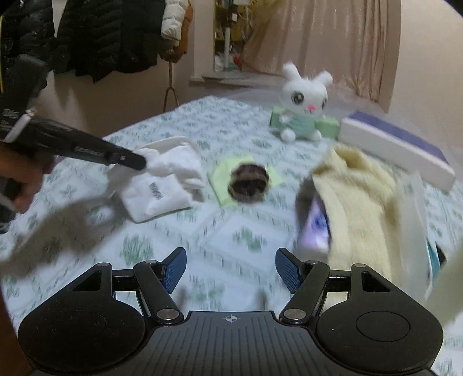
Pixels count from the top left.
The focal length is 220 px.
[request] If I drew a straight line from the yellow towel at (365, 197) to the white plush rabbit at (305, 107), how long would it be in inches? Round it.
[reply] 12
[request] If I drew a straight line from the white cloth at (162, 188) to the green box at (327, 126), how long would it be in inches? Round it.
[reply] 18
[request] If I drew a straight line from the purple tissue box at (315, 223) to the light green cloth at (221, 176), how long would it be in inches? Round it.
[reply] 7
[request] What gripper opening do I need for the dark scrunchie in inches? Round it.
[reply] 2
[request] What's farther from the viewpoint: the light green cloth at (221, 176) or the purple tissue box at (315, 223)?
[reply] light green cloth
